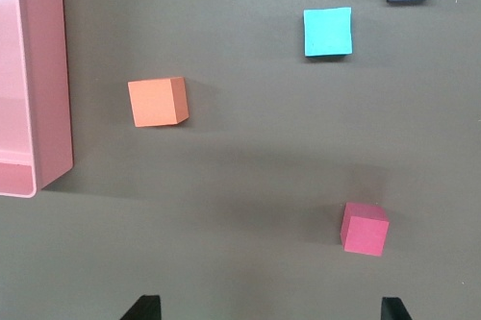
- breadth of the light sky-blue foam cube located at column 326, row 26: 6 centimeters.
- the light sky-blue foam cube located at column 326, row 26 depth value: 48 centimeters.
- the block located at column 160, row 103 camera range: 51 centimeters.
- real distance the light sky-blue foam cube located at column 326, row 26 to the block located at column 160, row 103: 25 centimeters.
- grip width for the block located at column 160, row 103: 8 centimeters.
